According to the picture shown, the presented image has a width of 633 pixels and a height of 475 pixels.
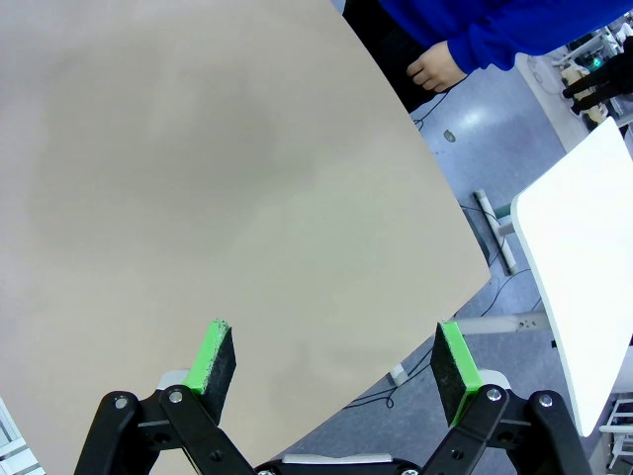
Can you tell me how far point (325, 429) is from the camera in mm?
1233

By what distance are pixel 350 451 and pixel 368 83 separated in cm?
127.9

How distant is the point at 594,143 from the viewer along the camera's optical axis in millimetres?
854

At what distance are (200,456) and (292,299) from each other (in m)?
0.28

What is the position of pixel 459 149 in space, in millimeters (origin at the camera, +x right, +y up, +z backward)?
(803, 566, -1899)

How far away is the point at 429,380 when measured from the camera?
1456mm

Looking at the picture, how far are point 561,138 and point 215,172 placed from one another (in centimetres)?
329.2

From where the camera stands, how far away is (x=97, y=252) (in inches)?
11.40

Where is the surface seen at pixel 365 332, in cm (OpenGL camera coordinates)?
(5.0, -9.1, -38.1)

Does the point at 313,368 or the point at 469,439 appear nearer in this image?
the point at 469,439

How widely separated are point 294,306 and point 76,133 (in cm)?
29.2

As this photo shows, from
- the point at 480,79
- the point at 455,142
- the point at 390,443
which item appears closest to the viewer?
the point at 390,443

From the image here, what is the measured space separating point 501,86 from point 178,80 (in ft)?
9.02

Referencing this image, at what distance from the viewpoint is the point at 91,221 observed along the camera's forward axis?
0.29 m

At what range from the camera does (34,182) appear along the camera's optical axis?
272 mm

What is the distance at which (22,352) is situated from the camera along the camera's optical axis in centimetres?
23.8

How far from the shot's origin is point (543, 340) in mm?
1805

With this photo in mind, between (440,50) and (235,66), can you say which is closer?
(235,66)

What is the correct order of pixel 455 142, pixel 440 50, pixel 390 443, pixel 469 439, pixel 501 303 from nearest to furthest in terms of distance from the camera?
pixel 469 439, pixel 440 50, pixel 390 443, pixel 501 303, pixel 455 142

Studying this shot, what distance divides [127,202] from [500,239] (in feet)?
6.29

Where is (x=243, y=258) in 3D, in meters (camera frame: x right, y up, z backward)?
(-0.073, -0.009, -0.346)

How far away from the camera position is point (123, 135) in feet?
1.05

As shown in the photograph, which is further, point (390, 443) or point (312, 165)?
point (390, 443)
